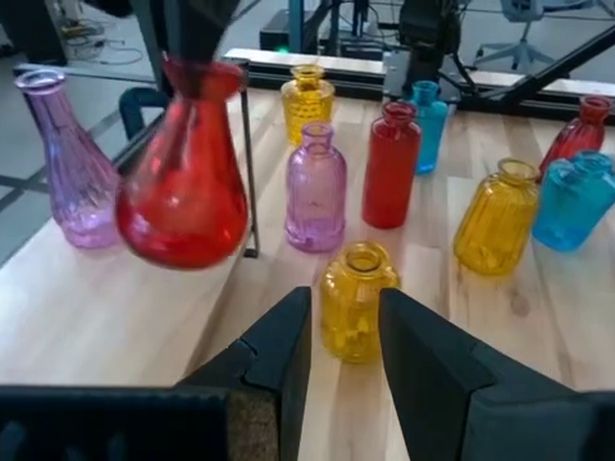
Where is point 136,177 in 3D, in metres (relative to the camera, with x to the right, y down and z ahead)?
(-0.083, -0.026, 0.203)

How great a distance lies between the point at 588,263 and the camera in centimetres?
42.6

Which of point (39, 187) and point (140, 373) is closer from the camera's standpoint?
point (140, 373)

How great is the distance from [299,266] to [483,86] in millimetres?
514

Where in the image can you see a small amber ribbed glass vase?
[358,301]

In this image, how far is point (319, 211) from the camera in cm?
40.9

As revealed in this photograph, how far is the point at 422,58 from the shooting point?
0.659 m

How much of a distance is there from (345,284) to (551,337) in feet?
0.674

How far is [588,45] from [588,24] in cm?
413.2

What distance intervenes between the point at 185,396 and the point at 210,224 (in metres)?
0.175

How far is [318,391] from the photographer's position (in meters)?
0.323

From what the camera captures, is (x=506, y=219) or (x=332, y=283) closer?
(x=332, y=283)

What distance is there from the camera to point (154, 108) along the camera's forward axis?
651 mm

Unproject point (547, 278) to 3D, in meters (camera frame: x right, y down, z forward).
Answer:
(0.240, 0.048, 0.409)

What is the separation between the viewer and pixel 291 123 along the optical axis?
0.586 meters

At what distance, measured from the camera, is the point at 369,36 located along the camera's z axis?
276.0 centimetres

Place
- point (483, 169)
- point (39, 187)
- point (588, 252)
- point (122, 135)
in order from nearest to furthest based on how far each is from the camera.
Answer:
point (588, 252)
point (483, 169)
point (39, 187)
point (122, 135)

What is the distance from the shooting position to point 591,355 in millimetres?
345
